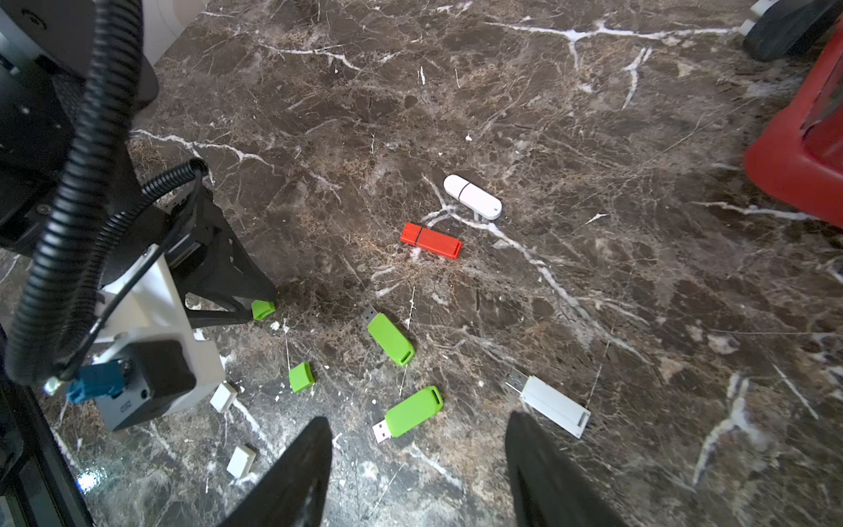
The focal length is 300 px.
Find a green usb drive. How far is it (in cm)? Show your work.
Position in the image: (419, 407)
Edges: (375, 435), (440, 394)
Apparent span = √((440 - 375)² + (435 - 394)²) = 77 px
True span ≈ 5.9 cm
Depth = focal length · true span / apparent span = 300 · 5.9 / 77 = 23.0 cm
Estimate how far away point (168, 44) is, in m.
0.55
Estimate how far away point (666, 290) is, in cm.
21.2
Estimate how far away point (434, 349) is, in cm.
23.8
